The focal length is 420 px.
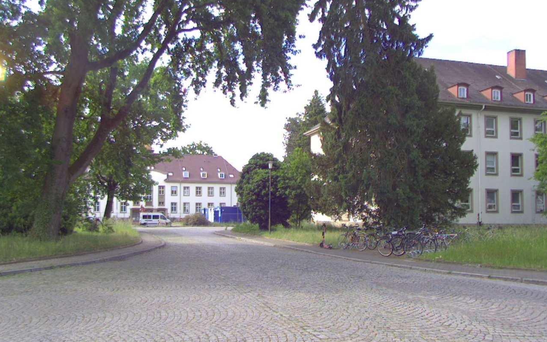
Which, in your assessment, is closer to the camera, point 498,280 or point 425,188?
point 498,280

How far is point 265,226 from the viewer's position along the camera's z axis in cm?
3681

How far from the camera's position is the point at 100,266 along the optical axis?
477 inches

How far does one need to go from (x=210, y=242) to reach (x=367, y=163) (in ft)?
37.1

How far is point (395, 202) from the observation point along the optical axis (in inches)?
1005

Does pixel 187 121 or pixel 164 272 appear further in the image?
pixel 187 121

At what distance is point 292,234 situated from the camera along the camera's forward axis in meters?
27.4

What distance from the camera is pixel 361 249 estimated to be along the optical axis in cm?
1866

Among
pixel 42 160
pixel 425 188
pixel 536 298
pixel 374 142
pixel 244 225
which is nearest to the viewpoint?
pixel 536 298

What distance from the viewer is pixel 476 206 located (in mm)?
42757

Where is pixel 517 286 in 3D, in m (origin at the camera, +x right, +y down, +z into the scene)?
(4.94, 2.29, 9.07)

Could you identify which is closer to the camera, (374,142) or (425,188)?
(374,142)

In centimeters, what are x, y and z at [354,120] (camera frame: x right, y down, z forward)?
(528, -315, 2895)

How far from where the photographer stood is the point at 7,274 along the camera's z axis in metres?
10.2

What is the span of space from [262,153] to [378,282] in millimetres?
28166

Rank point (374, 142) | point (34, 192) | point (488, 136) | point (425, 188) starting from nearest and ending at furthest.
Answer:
point (34, 192) → point (374, 142) → point (425, 188) → point (488, 136)

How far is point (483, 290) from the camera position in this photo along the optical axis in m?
8.41

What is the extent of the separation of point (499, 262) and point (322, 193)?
1481cm

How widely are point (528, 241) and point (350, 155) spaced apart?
12976 mm

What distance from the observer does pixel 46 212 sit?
59.5 ft

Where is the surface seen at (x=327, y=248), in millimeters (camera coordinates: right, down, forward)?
(2468, 3437, 19624)

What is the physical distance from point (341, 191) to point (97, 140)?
47.7 ft

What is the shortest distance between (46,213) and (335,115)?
18234mm
